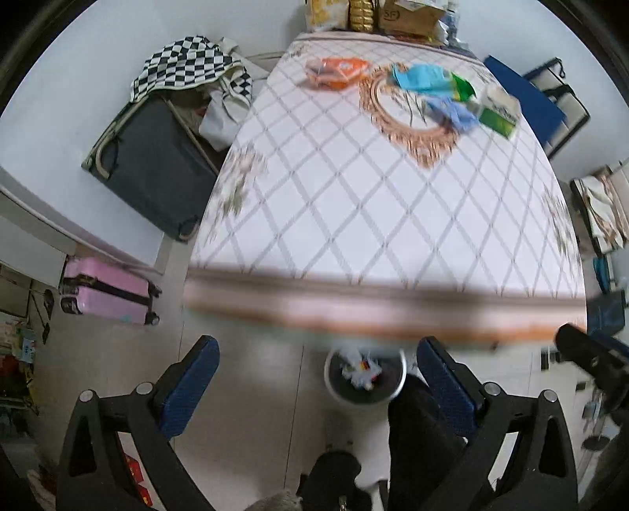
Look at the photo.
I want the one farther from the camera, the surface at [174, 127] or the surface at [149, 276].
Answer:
the surface at [149, 276]
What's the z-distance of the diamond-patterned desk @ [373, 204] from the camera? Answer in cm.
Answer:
around 29.5 cm
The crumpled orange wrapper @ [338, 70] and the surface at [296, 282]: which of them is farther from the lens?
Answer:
the crumpled orange wrapper @ [338, 70]
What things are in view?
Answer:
Table, packets, suitcase, trash bin, chairs, gripper jaws
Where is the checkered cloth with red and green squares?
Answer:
The checkered cloth is black and white; it's on the chair at left.
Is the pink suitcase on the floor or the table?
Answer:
Floor
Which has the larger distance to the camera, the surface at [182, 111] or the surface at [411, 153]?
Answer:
the surface at [182, 111]
